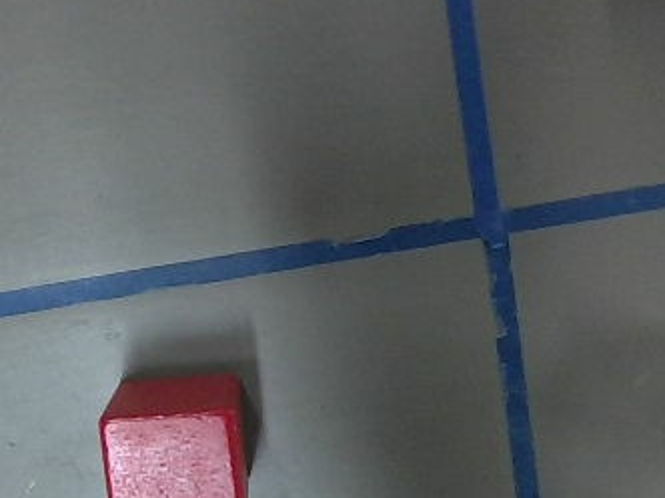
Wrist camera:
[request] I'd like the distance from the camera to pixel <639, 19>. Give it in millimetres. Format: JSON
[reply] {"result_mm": 367}
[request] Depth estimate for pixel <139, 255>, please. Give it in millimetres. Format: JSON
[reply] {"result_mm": 364}
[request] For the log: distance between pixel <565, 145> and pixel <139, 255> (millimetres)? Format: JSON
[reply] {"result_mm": 172}
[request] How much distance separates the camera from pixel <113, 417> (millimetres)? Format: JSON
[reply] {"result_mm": 324}
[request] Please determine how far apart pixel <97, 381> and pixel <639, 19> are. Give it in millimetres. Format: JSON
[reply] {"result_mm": 253}
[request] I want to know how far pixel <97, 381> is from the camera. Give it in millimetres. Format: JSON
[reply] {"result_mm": 369}
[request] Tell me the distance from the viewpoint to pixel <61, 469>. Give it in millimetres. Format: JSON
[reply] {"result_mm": 373}
